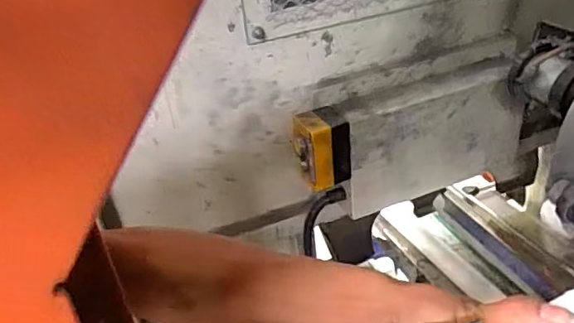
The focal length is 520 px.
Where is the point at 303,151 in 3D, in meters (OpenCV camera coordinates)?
(0.025, -0.016, 0.799)

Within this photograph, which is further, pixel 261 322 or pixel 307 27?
pixel 307 27

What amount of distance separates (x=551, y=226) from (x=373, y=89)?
59.6 cm

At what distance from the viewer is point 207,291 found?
1.370ft

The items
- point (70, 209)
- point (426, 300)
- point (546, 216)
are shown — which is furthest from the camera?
point (546, 216)

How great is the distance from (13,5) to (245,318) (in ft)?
1.222

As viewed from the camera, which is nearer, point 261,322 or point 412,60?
point 261,322

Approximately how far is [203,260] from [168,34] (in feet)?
1.192

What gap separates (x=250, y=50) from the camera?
0.766 metres

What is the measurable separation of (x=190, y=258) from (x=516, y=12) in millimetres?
789

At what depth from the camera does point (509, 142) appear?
917 mm

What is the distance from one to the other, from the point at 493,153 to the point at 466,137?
72 millimetres

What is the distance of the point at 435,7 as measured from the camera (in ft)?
2.809

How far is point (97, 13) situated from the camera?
72 millimetres

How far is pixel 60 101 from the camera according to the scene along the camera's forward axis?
77mm

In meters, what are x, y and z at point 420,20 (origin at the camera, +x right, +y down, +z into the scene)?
(0.221, -0.234, 0.860)

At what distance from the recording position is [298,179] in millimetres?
899

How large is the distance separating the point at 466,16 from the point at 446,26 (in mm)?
41

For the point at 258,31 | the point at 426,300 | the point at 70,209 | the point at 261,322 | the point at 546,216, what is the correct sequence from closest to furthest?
the point at 70,209 → the point at 426,300 → the point at 261,322 → the point at 258,31 → the point at 546,216

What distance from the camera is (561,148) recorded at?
1.835ft

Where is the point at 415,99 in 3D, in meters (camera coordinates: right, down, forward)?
(0.201, -0.097, 0.818)

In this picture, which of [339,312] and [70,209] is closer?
[70,209]

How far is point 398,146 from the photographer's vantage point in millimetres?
840
